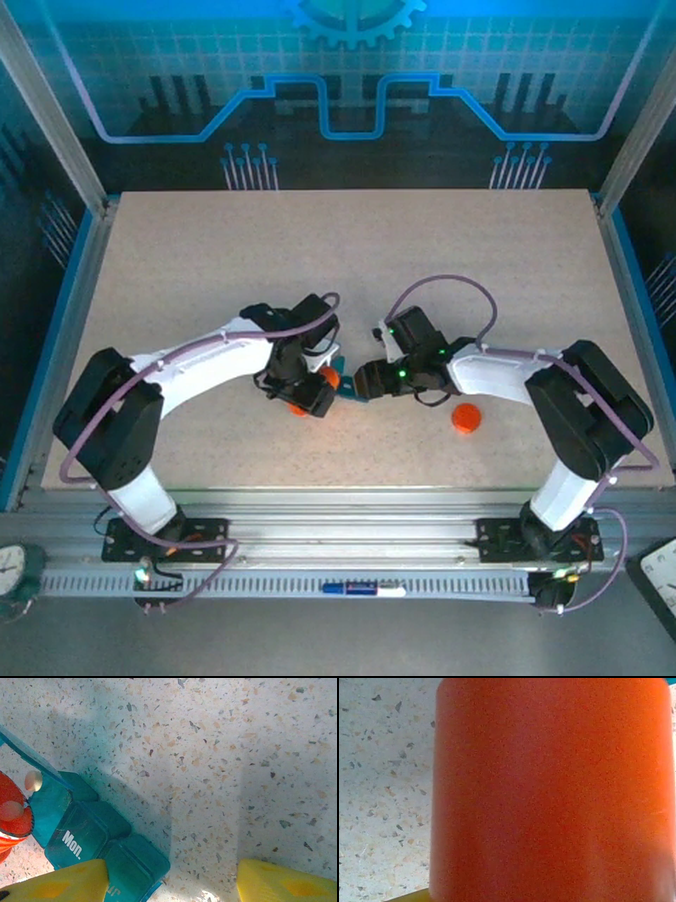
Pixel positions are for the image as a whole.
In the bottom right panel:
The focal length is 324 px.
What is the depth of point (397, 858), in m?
0.14
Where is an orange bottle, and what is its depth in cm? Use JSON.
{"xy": [553, 776], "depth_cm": 5.5}
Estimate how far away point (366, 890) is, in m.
0.14
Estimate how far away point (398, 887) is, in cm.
14.4
